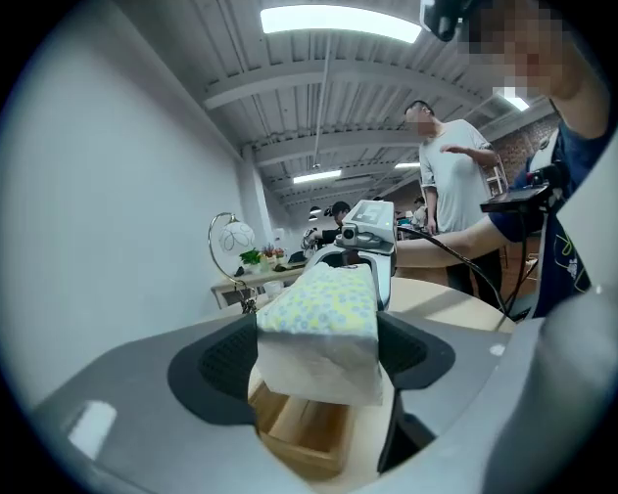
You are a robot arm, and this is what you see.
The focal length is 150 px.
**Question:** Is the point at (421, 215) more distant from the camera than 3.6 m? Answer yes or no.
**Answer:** no

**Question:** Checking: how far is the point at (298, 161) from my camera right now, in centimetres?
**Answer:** 322 cm

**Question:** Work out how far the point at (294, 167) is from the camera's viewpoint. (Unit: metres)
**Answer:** 3.45 m

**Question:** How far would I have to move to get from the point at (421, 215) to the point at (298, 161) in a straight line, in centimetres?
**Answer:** 296 cm

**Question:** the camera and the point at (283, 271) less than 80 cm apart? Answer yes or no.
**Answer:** no

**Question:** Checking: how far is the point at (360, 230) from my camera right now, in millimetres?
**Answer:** 231 mm

